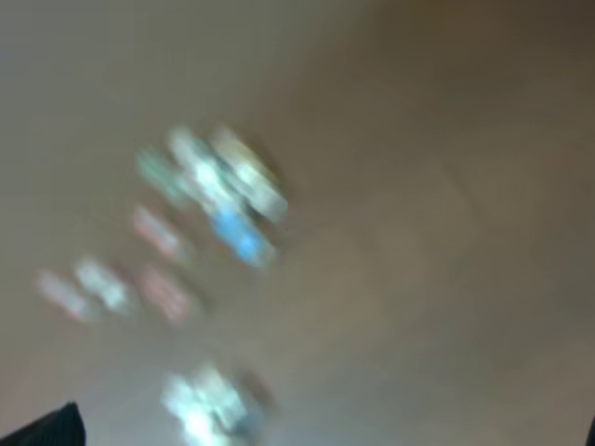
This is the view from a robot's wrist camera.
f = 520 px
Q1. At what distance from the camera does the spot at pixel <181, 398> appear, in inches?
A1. 21

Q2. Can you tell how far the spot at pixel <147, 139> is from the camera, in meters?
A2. 0.74

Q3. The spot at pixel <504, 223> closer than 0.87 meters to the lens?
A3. yep

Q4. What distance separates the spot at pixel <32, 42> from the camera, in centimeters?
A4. 60

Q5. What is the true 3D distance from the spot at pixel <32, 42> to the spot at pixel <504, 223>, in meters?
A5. 0.53

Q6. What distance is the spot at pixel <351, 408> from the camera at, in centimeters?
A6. 44

